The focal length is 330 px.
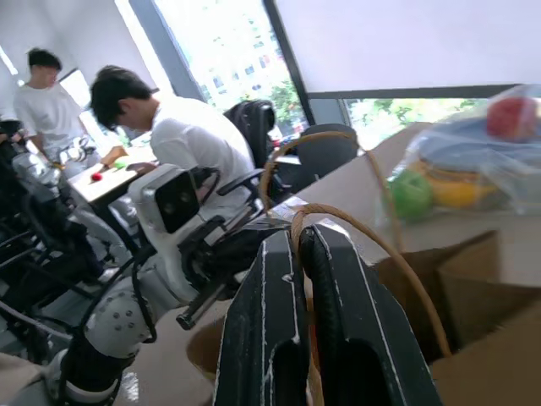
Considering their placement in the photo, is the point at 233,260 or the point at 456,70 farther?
the point at 456,70

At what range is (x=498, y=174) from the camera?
41.9cm

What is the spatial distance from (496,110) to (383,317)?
52.9cm

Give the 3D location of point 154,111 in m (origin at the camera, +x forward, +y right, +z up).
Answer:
(1.240, -0.419, 0.343)

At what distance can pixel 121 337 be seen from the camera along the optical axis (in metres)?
0.30

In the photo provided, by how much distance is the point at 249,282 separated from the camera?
0.07m

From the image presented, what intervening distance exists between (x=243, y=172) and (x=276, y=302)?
3.534 feet

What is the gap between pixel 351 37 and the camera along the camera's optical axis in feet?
3.54

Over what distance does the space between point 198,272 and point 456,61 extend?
0.86 metres

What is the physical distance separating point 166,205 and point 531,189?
43.6 centimetres

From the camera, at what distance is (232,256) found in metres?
0.24

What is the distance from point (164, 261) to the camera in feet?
0.88

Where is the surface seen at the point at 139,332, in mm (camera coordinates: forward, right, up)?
(305, -117, -119)

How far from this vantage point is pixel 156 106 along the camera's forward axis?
1.24 m

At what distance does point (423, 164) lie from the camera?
45.7 cm

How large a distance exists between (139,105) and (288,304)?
1296 millimetres

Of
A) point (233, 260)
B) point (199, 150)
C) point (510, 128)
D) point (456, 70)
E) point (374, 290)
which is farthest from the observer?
point (199, 150)

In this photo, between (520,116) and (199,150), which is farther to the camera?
(199,150)

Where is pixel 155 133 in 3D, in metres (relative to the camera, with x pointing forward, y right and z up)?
(1.052, -0.352, 0.221)

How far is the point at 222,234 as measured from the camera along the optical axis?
0.26 meters

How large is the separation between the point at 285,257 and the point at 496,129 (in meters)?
0.47

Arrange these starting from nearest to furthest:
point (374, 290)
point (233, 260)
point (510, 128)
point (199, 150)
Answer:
1. point (374, 290)
2. point (233, 260)
3. point (510, 128)
4. point (199, 150)

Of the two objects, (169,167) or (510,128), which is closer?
(169,167)
